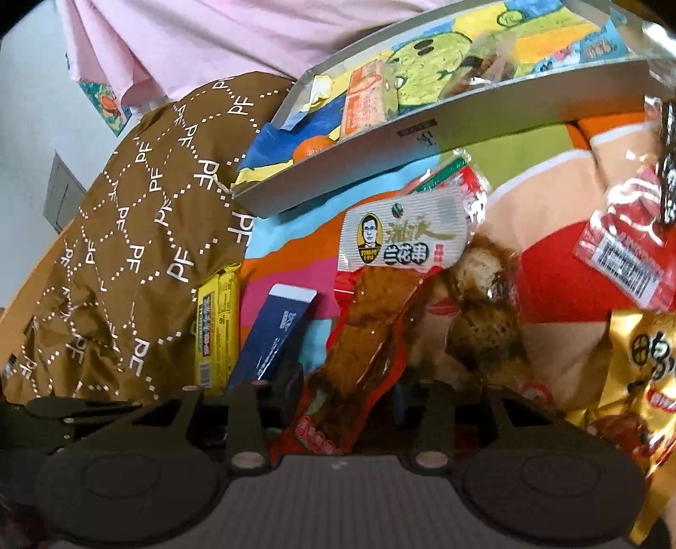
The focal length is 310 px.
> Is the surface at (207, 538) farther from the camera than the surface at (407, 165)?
no
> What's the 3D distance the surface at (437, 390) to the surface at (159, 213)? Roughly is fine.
~13 in
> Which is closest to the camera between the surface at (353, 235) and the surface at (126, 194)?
the surface at (353, 235)
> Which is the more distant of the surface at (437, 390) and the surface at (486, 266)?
the surface at (486, 266)
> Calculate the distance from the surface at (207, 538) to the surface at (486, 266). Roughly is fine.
~5 in
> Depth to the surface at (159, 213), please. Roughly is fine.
~12 in
